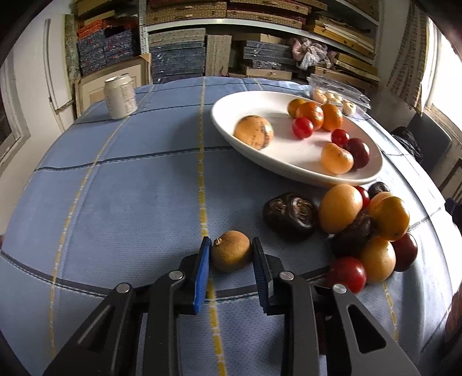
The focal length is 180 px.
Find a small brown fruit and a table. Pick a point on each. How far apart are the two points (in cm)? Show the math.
Small brown fruit: at (230, 251), depth ≈ 10.9 cm
Table: at (115, 188), depth ≈ 16.7 cm
Offset in the image plane ≈ 13.5 cm
Depth offset = 16.7 − 10.9 = 5.8 cm
Total distance = √(offset in the image plane² + depth offset²) = √(13.5² + 5.8²) = 14.7 cm
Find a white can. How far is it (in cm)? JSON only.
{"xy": [120, 97], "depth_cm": 25.1}
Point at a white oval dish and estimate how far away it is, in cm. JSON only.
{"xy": [225, 116], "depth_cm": 22.7}
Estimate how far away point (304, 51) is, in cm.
87.8
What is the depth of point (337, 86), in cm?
36.1
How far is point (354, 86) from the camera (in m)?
1.005
